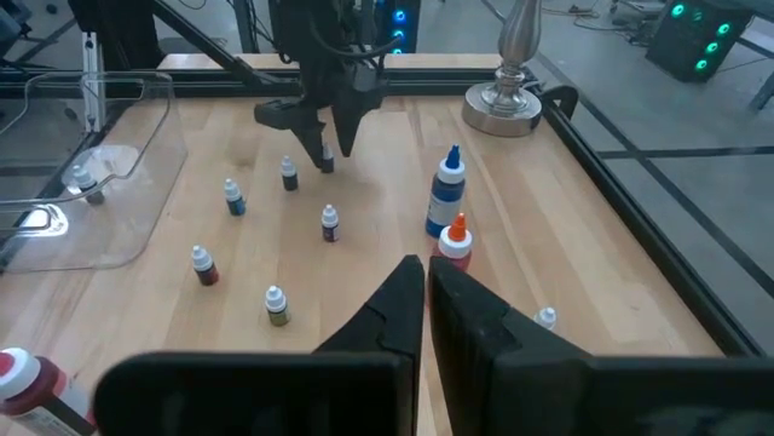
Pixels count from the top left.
When the small dark bottle located at 208,274 is pulled away from the tiny white-capped bottle located at 549,314, which side of the small dark bottle located at 208,274 goes last, right or left? Answer in JSON.
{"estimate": "right"}
Which side of the small dark bottle located at 208,274 is the inner side, facing the tiny white-capped bottle located at 549,314, in the image, right or left? Answer in JSON.
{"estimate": "right"}
